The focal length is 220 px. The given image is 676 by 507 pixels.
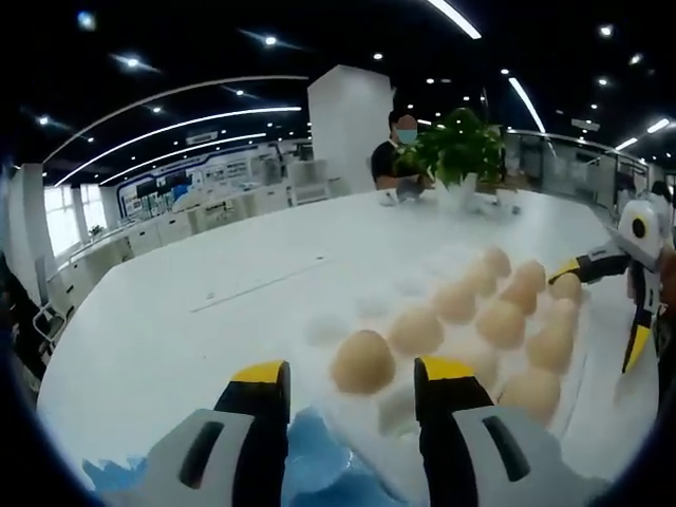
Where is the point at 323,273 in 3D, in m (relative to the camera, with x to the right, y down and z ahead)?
(-0.037, 0.024, 0.350)

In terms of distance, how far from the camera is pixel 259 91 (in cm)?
314.9

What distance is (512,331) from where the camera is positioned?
5.27 inches

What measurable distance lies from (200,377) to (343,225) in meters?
0.49

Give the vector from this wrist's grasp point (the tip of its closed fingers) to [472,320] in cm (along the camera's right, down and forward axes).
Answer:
(10.8, 0.3, 3.9)

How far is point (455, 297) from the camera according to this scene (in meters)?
0.18

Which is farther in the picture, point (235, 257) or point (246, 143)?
point (246, 143)

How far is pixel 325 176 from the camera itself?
299.1 cm

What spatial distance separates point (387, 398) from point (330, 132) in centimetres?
364.2

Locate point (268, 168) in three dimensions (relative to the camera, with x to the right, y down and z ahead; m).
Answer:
(-1.161, -1.319, 2.991)

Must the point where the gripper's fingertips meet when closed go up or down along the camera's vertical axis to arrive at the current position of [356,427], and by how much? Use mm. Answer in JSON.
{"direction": "down", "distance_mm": 43}

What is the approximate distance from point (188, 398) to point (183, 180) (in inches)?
221.73

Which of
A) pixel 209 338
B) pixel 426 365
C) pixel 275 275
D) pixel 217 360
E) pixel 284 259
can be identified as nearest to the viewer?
pixel 426 365

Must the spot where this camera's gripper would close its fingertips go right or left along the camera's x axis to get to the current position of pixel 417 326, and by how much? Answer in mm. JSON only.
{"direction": "right", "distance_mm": 54}

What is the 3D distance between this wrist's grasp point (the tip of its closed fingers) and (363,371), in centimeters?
2.4

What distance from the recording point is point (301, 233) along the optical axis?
56.3cm

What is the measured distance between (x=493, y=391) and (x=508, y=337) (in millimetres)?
51

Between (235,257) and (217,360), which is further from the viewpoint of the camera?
(235,257)

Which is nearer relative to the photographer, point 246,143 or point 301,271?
point 301,271

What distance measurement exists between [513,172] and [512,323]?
6321mm

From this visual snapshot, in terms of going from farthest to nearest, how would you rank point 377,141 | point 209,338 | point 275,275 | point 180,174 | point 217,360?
point 180,174
point 377,141
point 275,275
point 209,338
point 217,360

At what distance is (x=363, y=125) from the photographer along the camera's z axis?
2921 mm

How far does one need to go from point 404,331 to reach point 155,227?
259.9 centimetres

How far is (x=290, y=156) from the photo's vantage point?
16.088 feet

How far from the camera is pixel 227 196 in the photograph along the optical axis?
249.5 cm

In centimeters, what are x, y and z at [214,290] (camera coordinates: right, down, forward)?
(-21.8, 5.5, 32.1)

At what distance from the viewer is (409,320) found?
0.15m
